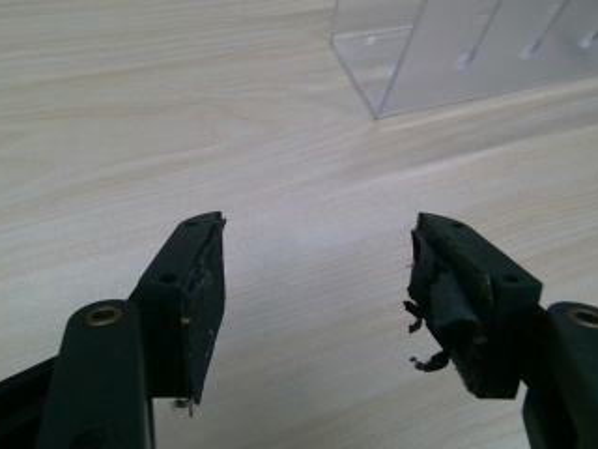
Judging by eye, the spot at (148, 77) is 21 cm from the camera.
The range from the camera to the spot at (327, 53) is 24 cm.
Along the camera's viewing axis, the spot at (191, 193) is 18 cm out.
